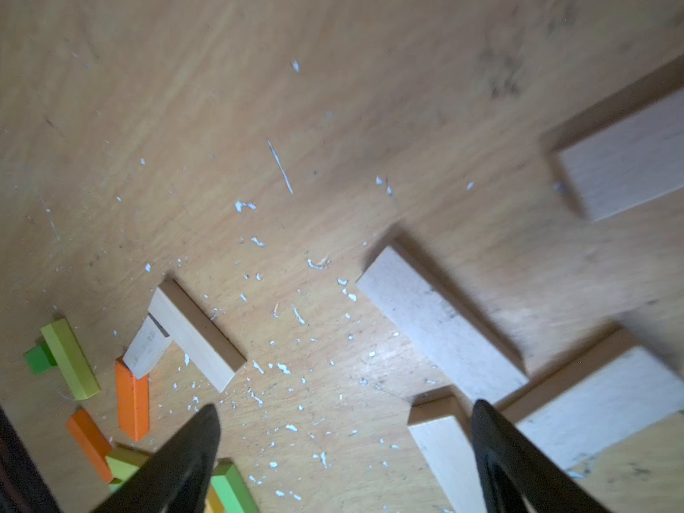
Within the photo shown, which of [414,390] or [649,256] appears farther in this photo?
[414,390]

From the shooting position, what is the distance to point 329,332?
18.4cm

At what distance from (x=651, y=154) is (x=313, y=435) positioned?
0.758 ft

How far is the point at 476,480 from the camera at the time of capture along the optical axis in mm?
157

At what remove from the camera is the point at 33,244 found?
29.8cm

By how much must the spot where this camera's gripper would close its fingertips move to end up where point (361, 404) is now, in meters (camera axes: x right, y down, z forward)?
(0.014, 0.041, 0.094)

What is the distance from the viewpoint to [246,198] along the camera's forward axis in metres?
0.180

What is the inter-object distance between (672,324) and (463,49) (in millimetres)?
135

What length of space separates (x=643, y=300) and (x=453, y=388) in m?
0.091

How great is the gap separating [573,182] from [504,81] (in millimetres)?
47

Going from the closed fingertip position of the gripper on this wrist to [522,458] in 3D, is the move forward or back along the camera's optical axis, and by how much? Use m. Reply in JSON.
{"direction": "back", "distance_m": 0.024}

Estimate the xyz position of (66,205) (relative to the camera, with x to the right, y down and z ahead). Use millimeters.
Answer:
(-252, -44, 257)

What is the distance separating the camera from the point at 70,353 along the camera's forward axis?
12.32 inches

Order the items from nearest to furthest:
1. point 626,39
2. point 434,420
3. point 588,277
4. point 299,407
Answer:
point 626,39 → point 588,277 → point 434,420 → point 299,407

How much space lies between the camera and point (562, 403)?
0.132 m

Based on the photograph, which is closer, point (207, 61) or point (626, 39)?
point (626, 39)

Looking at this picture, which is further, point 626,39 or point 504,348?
point 504,348

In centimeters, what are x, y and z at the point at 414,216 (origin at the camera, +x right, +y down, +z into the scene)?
(3.7, -1.9, 14.6)

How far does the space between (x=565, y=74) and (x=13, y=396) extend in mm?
728

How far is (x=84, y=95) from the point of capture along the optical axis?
0.696ft

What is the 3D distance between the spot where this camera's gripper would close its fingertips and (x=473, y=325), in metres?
0.078

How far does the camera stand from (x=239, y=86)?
16.2 centimetres

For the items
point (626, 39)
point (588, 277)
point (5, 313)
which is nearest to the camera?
point (626, 39)

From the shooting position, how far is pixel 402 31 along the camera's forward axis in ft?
0.416

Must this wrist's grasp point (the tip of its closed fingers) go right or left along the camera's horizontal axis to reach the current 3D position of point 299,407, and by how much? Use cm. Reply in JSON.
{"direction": "left", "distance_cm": 3.0}

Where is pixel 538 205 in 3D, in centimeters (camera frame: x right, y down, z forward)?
(8.5, -2.0, 12.5)

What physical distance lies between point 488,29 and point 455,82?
0.020 m
